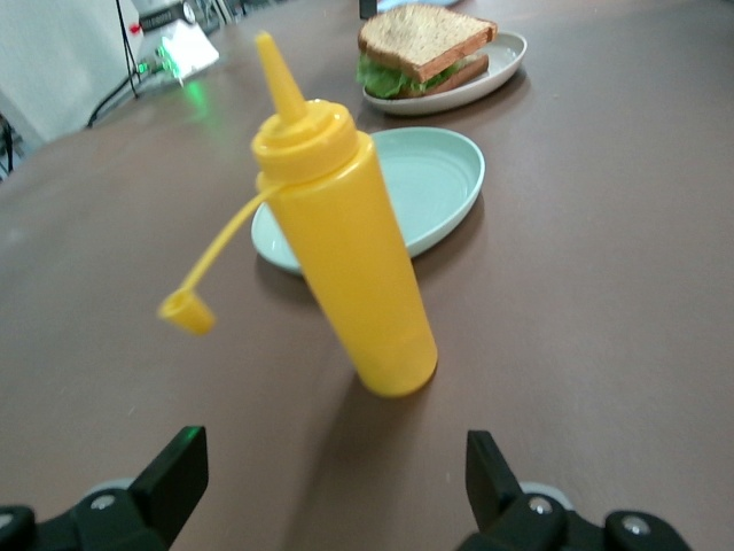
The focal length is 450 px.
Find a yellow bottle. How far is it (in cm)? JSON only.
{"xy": [333, 211], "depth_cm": 15.9}
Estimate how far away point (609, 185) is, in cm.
31.8
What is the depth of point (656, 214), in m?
0.28
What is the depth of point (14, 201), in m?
0.75
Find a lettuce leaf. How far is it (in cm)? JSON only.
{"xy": [383, 83], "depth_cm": 51.5}
